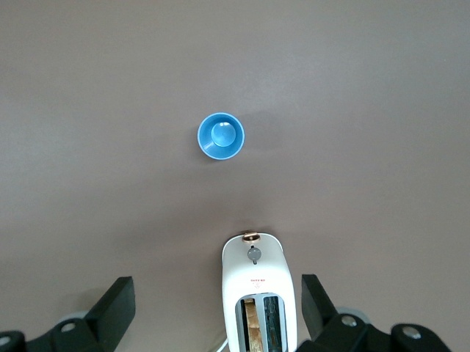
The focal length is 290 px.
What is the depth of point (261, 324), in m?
0.52
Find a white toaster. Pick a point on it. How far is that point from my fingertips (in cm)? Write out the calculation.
Where the fingertips would meet: pixel (218, 280), depth ≈ 16.4 cm
White toaster: pixel (258, 293), depth ≈ 50.4 cm
Ahead = object depth − fingertip depth = 50.4 − 16.4 = 34.0 cm
Right of the fingertips ≈ 5.0 cm
Down from the fingertips ≈ 14.8 cm
Total distance = √(ahead² + right² + down²) = √(34.0² + 5.0² + 14.8²) = 37.4 cm
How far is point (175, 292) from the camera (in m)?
0.68
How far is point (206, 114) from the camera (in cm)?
59.4
